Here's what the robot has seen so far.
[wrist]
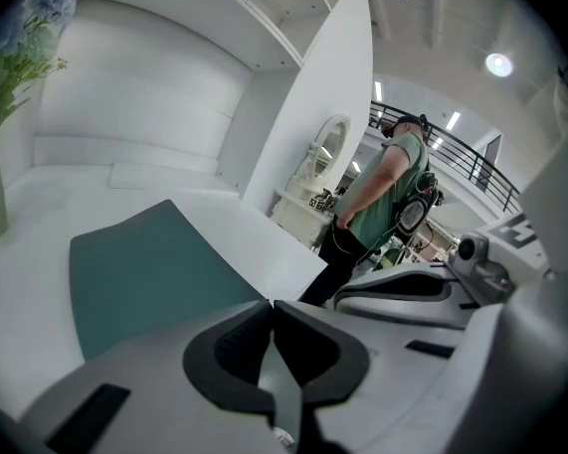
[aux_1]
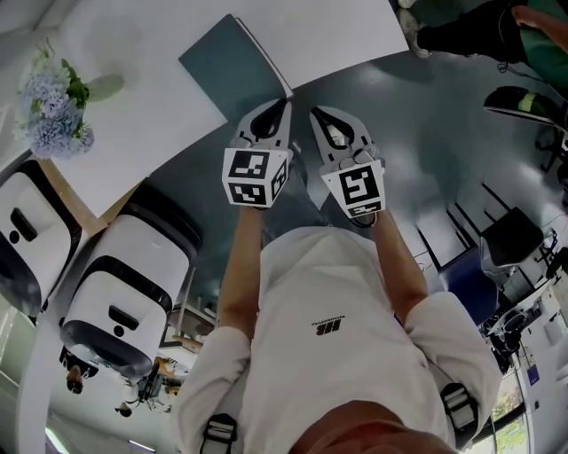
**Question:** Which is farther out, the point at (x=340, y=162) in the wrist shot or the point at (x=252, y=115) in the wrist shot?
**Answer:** point at (x=340, y=162) in the wrist shot

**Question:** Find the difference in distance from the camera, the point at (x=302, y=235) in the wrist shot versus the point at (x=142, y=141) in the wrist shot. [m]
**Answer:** 0.721

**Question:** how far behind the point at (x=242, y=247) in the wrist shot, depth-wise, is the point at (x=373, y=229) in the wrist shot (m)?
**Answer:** 0.426

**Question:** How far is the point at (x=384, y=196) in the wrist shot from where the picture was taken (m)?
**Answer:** 0.657

